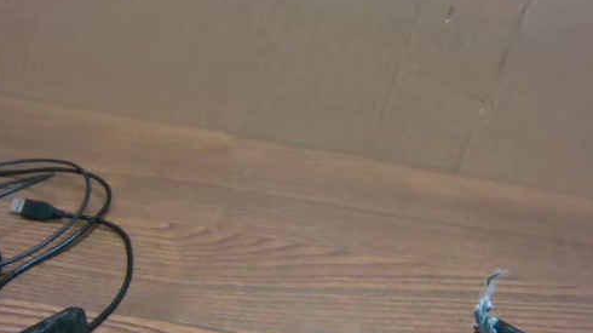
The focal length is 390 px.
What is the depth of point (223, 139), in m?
0.59
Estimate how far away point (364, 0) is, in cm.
52.8
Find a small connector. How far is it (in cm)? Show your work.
Position in the image: (34, 210)
Opposite edges: (11, 206), (65, 214)
Size in the image = √((65 − 11)² + (214 − 206)²) = 55 px
Physical size ≈ 4.8 cm
Depth = focal length × physical size / size in the image = 390 × 4.8 / 55 = 34.0 cm
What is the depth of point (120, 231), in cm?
36.7
